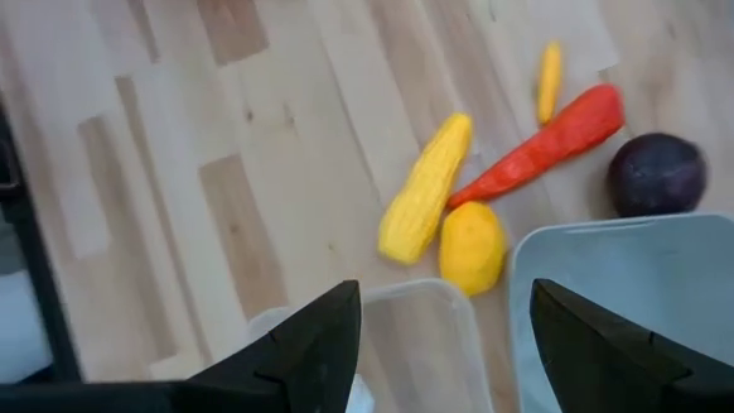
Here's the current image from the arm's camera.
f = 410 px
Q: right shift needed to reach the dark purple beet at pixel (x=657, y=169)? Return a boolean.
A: true
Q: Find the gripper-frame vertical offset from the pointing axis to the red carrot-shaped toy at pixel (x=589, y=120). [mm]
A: up by 27
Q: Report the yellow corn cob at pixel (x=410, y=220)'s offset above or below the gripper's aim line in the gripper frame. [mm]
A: down by 39
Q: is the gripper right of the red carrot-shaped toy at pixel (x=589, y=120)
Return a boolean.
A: false
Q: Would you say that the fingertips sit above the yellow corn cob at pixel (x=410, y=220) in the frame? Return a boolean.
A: false
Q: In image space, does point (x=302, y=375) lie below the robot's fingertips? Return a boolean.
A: true
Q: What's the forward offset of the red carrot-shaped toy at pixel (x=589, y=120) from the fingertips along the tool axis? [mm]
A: 200
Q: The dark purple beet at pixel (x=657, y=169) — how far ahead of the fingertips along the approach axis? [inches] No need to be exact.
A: 6
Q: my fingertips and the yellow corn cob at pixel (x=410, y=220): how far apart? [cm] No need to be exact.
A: 18
